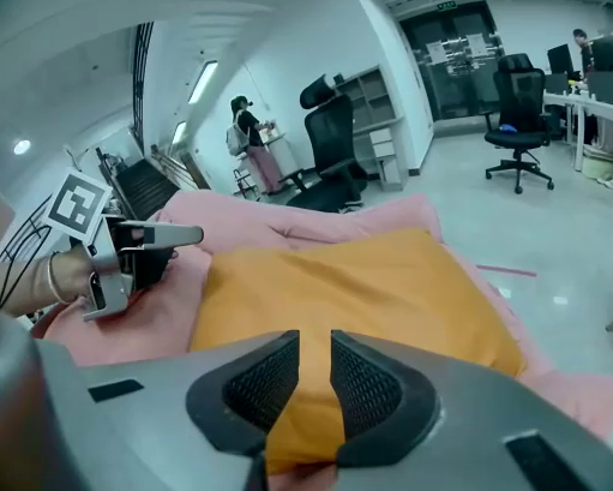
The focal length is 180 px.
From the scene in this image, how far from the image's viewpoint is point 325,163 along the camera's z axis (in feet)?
4.37

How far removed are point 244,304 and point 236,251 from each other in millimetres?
140

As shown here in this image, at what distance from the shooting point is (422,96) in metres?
2.27

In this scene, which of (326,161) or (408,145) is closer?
(326,161)

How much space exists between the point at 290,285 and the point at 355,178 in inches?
42.74

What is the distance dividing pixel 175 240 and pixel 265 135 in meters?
2.81

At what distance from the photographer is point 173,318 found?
23.4cm

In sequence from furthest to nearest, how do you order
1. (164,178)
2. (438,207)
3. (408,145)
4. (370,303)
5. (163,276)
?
(164,178) → (408,145) → (438,207) → (163,276) → (370,303)

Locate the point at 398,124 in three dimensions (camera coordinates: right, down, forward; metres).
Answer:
(0.945, -1.252, 1.542)

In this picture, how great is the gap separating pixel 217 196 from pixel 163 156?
15.804 feet

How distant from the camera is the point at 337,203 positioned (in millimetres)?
1093

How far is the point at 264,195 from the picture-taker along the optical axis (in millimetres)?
3058

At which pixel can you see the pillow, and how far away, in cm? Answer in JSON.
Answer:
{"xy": [370, 286], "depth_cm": 23.0}

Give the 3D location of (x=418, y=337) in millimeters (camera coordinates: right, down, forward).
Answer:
(125, 105, 172)

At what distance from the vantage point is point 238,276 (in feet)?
0.92

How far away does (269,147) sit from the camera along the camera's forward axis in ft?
7.76

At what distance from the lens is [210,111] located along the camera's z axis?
324.0 centimetres

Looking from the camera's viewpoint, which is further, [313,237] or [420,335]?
[313,237]
